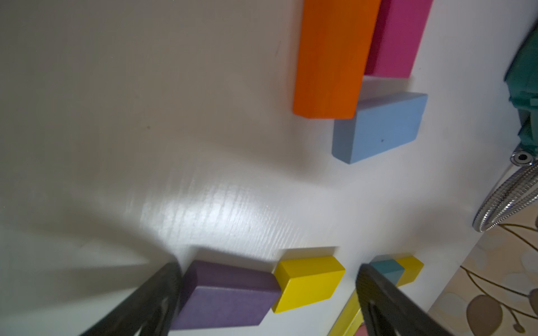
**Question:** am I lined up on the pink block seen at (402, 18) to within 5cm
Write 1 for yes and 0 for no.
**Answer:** 0

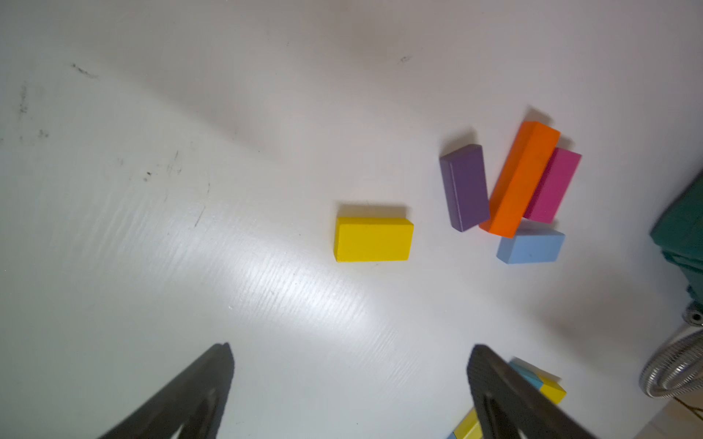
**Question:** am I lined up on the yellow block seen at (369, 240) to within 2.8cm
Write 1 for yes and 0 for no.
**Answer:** 1

